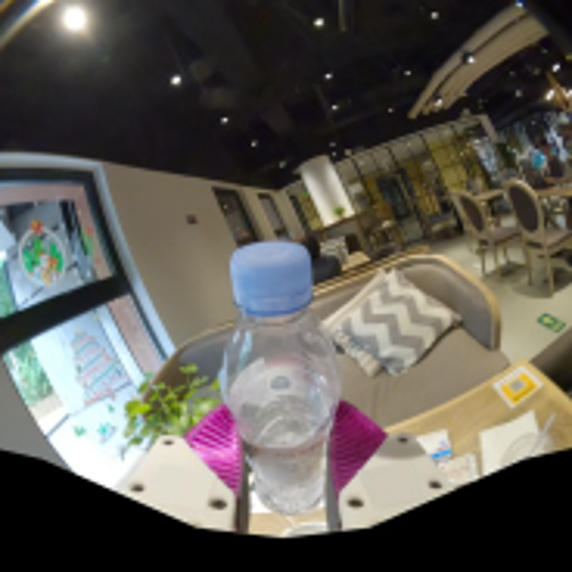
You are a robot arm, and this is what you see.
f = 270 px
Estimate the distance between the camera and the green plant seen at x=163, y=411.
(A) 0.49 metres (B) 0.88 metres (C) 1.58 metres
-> A
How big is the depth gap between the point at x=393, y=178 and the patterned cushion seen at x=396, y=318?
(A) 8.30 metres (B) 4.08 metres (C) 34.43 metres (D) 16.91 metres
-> B
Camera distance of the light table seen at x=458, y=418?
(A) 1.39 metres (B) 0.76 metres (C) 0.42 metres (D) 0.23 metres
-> C
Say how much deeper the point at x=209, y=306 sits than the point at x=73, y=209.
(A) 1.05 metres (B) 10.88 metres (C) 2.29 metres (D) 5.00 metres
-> A
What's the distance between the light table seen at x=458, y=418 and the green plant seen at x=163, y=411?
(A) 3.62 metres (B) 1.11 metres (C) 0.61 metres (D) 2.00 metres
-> C
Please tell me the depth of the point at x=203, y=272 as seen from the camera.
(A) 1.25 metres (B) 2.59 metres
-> B
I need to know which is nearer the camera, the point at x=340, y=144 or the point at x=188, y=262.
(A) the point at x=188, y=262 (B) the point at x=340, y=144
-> A
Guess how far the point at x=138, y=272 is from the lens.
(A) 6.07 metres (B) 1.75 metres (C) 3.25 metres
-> B
